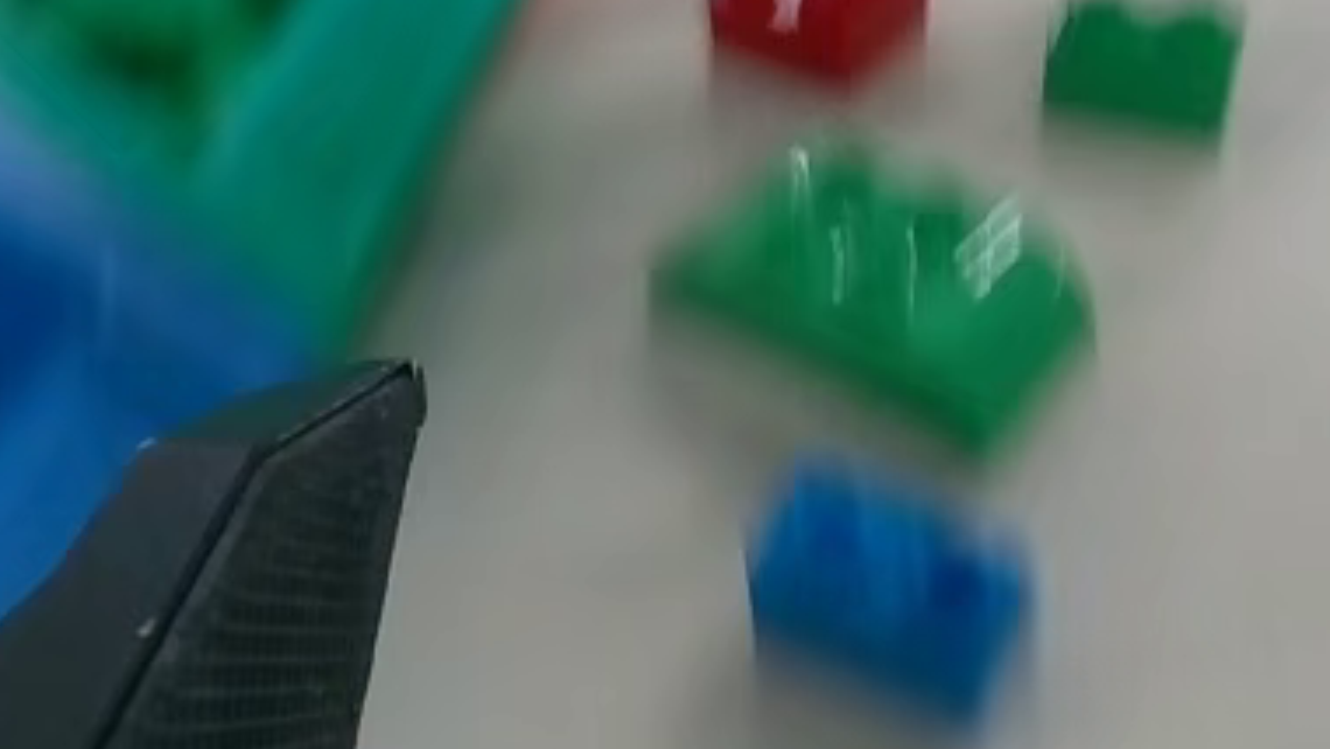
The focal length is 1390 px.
Treated as a south-up map, would the small green block at (915,288) lie to the south of the small blue block at (869,579)?
Answer:
yes
Would the small blue block at (869,579) be cut away before the middle if you cropped the photo bit by bit from its left side?
Answer:
no
If the small green block at (915,288) is the target, which direction of camera turn would correct the aim, left or right?
Answer:
right
Of the two sideways gaps around the small green block at (915,288), is the gap to the left border the larger one?
Answer:
yes
